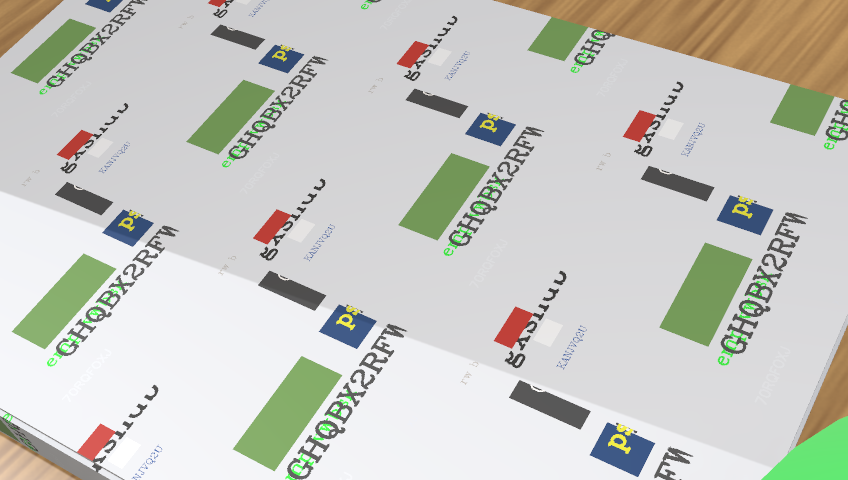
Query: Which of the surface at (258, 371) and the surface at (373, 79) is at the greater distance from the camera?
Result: That's the surface at (373, 79).
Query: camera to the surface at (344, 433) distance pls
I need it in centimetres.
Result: About 18.5 cm.
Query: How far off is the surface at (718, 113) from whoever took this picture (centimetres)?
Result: It's roughly 22.0 cm from the lens.
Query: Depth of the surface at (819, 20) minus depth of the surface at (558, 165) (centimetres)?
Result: 3.6 cm.
